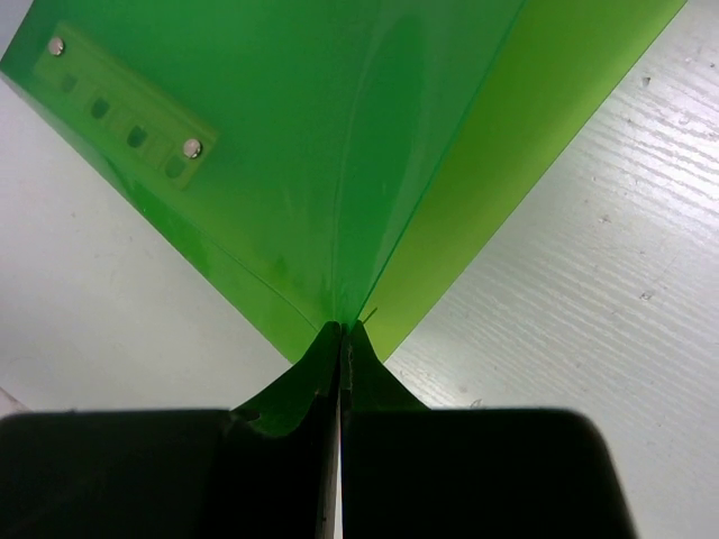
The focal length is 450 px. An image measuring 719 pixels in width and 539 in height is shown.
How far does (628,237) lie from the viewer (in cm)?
17.8

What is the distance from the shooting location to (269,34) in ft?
0.630

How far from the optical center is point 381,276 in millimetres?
192

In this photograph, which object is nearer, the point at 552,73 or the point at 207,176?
the point at 552,73

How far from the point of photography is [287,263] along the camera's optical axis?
207mm

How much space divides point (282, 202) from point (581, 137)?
0.129 meters

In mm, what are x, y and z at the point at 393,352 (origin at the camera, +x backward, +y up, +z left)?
(-208, -37, -15)

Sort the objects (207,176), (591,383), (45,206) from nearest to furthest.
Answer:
(591,383) < (207,176) < (45,206)

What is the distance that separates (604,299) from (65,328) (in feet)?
0.913

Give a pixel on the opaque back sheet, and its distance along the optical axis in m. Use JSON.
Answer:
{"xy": [528, 135], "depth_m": 0.174}

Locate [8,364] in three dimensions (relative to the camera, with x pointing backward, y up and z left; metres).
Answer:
(-0.263, -0.055, 0.212)

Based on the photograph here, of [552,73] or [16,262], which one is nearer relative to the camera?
[552,73]

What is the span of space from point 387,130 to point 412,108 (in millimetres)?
14

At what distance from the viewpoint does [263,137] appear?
20.0cm

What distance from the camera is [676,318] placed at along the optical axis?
17.8 cm

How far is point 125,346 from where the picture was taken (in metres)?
0.242

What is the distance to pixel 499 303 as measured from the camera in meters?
0.194

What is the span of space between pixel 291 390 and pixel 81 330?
0.704 feet
